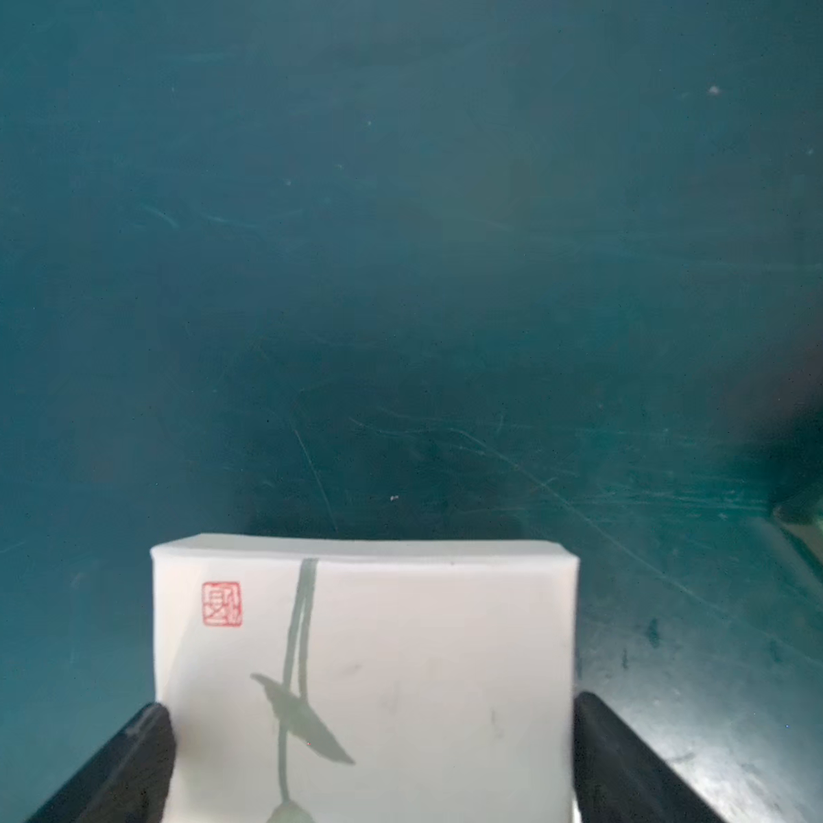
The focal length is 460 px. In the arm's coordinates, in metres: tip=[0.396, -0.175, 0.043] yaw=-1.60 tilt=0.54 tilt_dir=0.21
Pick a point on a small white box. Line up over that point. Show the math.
Small white box: pixel (431, 642)
Going straight down, the gripper lands at: (371, 695)
Gap right in the picture ~ 0.013 m
Gap up in the picture ~ 0.014 m
Picture right, in the arm's axes = (cos(yaw), sin(yaw)) = (cos(-1.60), sin(-1.60)) = (-0.029, -1.000)
Picture up, in the arm's axes = (-sin(yaw), cos(yaw)) = (1.000, -0.029)
Move = gap right * picture right + gap up * picture up = 0.013 * (-0.029, -1.000) + 0.014 * (1.000, -0.029) = (0.014, -0.013) m
New position = tip + move = (0.396, -0.175) + (0.014, -0.013) = (0.410, -0.188) m
Distance to move = sqrt(0.014**2 + (-0.013)**2) = 0.019 m
Lined up already (within 0.02 m)? 0.019 < 0.02, so yes
